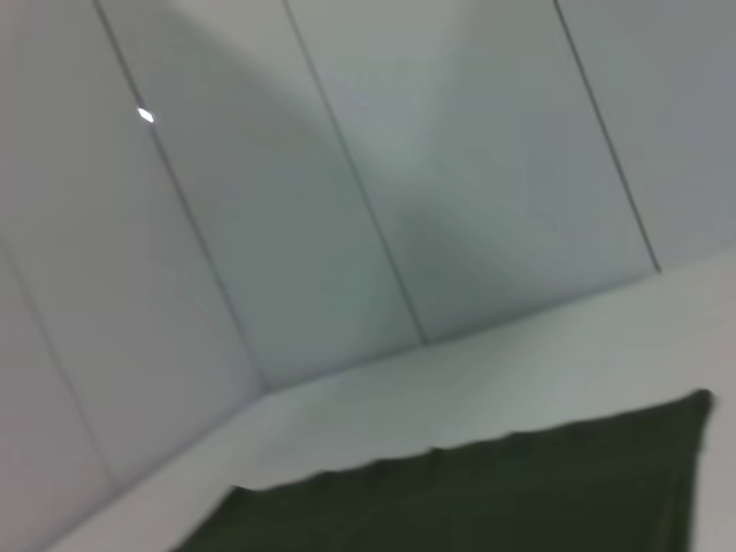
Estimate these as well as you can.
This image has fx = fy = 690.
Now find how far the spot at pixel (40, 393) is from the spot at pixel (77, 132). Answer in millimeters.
It's about 459 mm.
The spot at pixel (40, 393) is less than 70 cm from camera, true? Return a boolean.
false
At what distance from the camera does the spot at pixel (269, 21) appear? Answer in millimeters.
The spot at pixel (269, 21) sits about 1163 mm away.
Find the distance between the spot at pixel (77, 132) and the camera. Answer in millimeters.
I'd estimate 1209 mm.
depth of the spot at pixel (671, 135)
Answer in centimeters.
That's 93.9 cm.
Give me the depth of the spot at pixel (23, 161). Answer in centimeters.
I'd estimate 110.9 cm.
